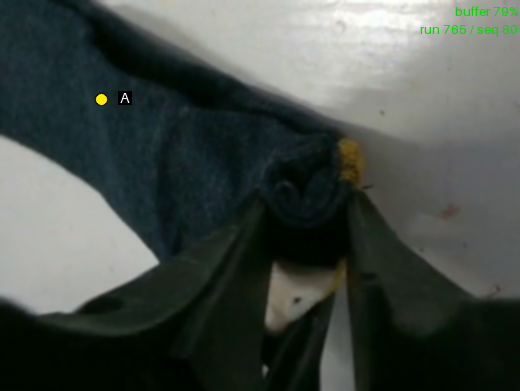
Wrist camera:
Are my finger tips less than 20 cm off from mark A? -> Yes.
